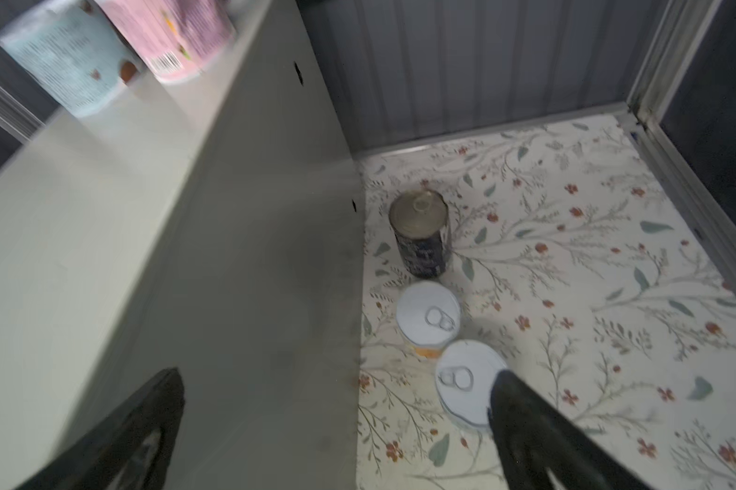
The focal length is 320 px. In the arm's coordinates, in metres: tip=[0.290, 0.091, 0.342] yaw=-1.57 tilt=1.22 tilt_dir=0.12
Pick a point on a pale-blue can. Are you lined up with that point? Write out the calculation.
Pale-blue can: pixel (467, 382)
Going straight down, the gripper lands at: (432, 473)
Error right in the picture ≈ 0.054 m
Error up in the picture ≈ 0.063 m
Picture right, in the arm's axes = (cos(yaw), sin(yaw)) = (cos(-1.57), sin(-1.57)) = (0.001, -1.000)
Picture up, in the arm's axes = (-sin(yaw), cos(yaw)) = (1.000, 0.001)
Move = error right * picture right + error up * picture up = 0.054 * (0.001, -1.000) + 0.063 * (1.000, 0.001) = (0.063, -0.054) m
Goal = tip + move = (0.290, 0.091) + (0.063, -0.054) = (0.353, 0.037) m
Distance to move = sqrt(0.063^2 + (-0.054)^2) = 0.083 m
Lined up (within 0.02 m)? 0.083 >= 0.02, so no
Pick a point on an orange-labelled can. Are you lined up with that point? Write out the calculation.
Orange-labelled can: pixel (428, 316)
Going straight down, the gripper lands at: (432, 473)
Error right in the picture ≈ 0.029 m
Error up in the picture ≈ 0.131 m
Picture right, in the arm's axes = (cos(yaw), sin(yaw)) = (cos(-1.57), sin(-1.57)) = (0.001, -1.000)
Picture up, in the arm's axes = (-sin(yaw), cos(yaw)) = (1.000, 0.001)
Move = error right * picture right + error up * picture up = 0.029 * (0.001, -1.000) + 0.131 * (1.000, 0.001) = (0.131, -0.029) m
Goal = tip + move = (0.290, 0.091) + (0.131, -0.029) = (0.421, 0.062) m
Distance to move = sqrt(0.131^2 + (-0.029)^2) = 0.134 m
Lined up (within 0.02 m)? 0.134 >= 0.02, so no
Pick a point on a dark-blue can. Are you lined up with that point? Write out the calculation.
Dark-blue can: pixel (420, 236)
Going straight down, the gripper lands at: (432, 473)
Error right in the picture ≈ 0.038 m (measured parallel to the ground, though from here the point appears left of the landing spot)
Error up in the picture ≈ 0.205 m
Picture right, in the arm's axes = (cos(yaw), sin(yaw)) = (cos(-1.57), sin(-1.57)) = (0.001, -1.000)
Picture up, in the arm's axes = (-sin(yaw), cos(yaw)) = (1.000, 0.001)
Move = error right * picture right + error up * picture up = 0.038 * (0.001, -1.000) + 0.205 * (1.000, 0.001) = (0.205, -0.038) m
Goal = tip + move = (0.290, 0.091) + (0.205, -0.038) = (0.495, 0.053) m
Distance to move = sqrt(0.205^2 + (-0.038)^2) = 0.208 m
Lined up (within 0.02 m)? 0.208 >= 0.02, so no
